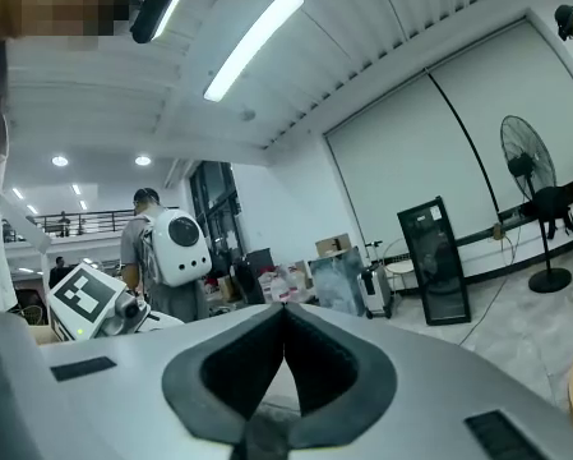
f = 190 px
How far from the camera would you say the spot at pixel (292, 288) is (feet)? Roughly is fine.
10 ft.
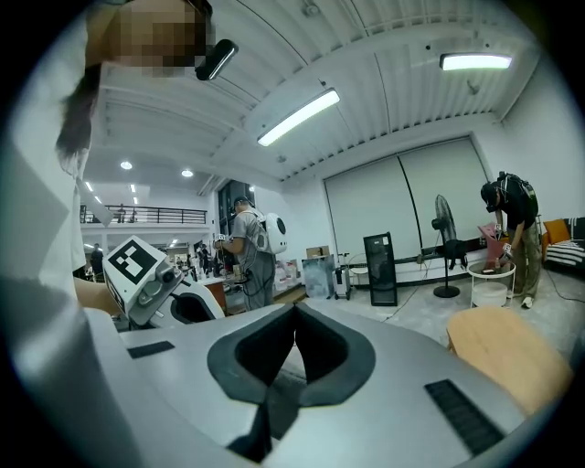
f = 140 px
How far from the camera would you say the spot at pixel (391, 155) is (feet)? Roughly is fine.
8 ft.
